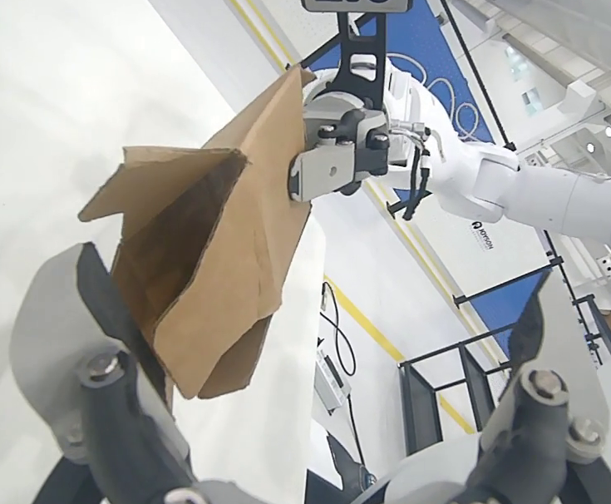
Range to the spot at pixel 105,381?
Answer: 7.2 centimetres.
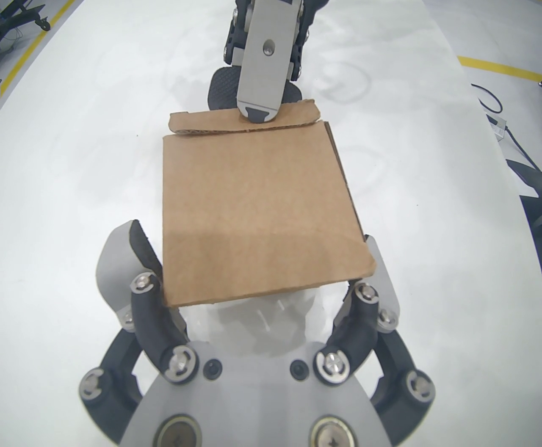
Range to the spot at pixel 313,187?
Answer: 9.6 centimetres.
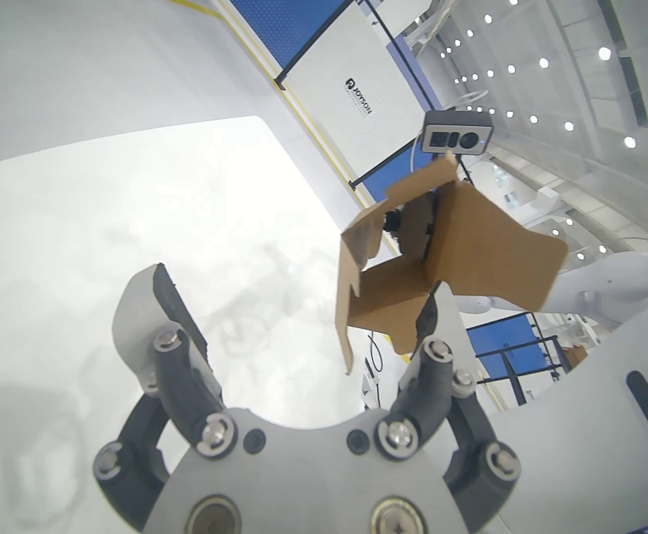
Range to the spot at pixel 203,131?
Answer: 43.0 centimetres.
